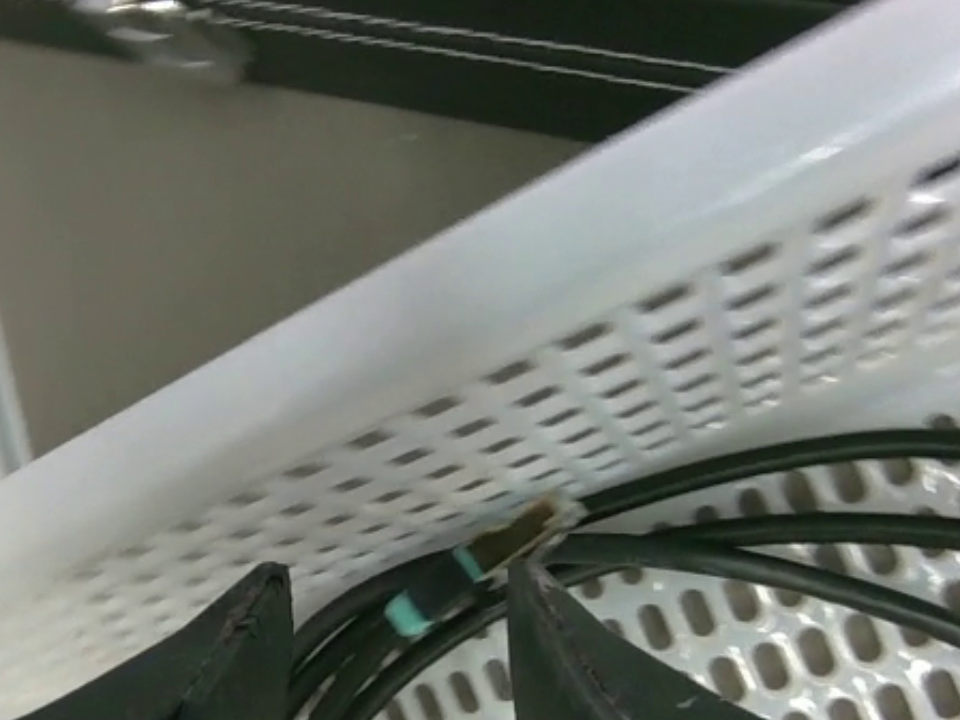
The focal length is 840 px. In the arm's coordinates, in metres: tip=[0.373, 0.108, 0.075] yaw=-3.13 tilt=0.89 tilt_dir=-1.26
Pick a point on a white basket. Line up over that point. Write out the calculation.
White basket: at (819, 249)
Spot straight below the gripper: (439, 566)
Offset right in the image: about 0.065 m
Offset up in the image: about 0.047 m
Image right, in the arm's axes = (cos(yaw), sin(yaw)) = (cos(-3.13), sin(-3.13)) = (-1.000, -0.012)
Image up, in the arm's axes = (-sin(yaw), cos(yaw)) = (0.012, -1.000)
Move = offset right * image right + offset up * image up = 0.065 * (-1.000, -0.012) + 0.047 * (0.012, -1.000) = (-0.064, -0.048) m
Target = tip + move = (0.373, 0.108) + (-0.064, -0.048) = (0.309, 0.060) m
Length of the move = sqrt((-0.064)^2 + (-0.048)^2) = 0.080 m
Already lined up (within 0.02 m)? 0.080 >= 0.02, so no
